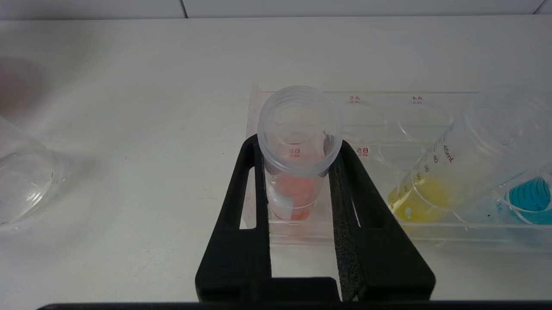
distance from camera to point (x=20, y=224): 213 mm.
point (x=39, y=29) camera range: 332 mm.
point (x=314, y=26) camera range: 318 mm.
